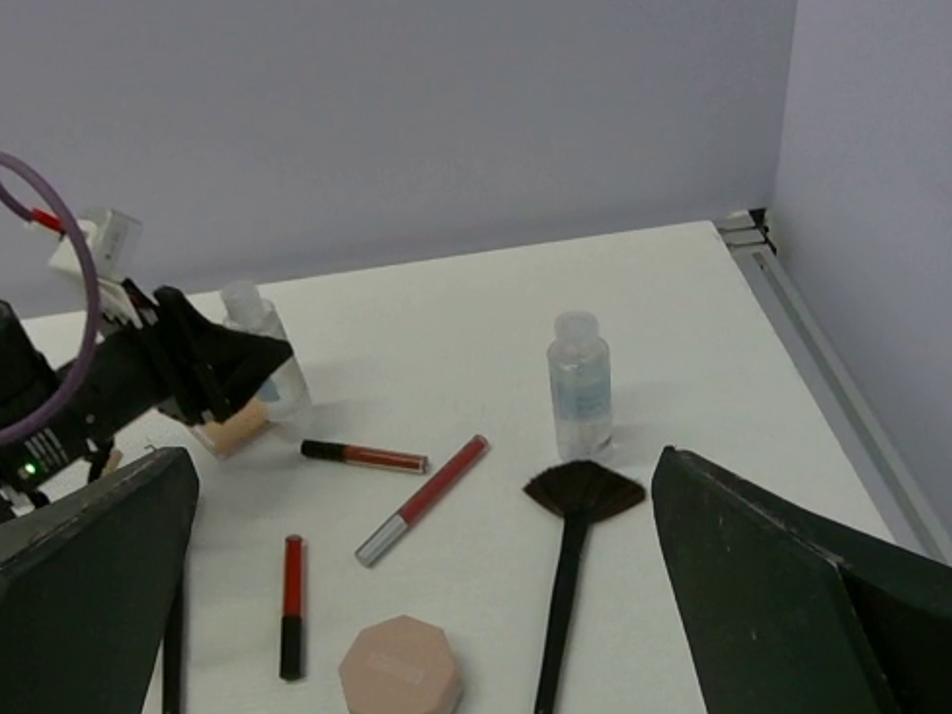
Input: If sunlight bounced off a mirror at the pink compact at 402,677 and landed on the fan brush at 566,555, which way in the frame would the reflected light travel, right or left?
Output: right
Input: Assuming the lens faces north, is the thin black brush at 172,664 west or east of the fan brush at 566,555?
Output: west
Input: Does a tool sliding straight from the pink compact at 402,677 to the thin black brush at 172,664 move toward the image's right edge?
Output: no
